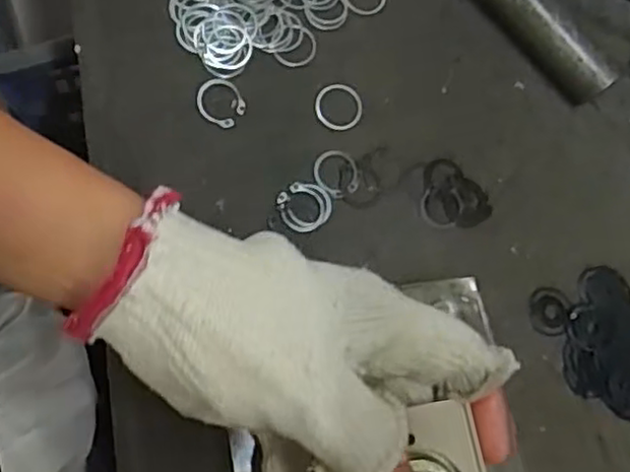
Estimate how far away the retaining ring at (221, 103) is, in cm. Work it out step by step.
Edges: (221, 77), (221, 129)
Actual span ≈ 2.6 cm
Span in pixels = 129 - 77 = 52 px
Focal length ≈ 690 px
Distance from the camera = focal length · actual span / span in pixels = 690 · 2.6 / 52 = 34.5 cm
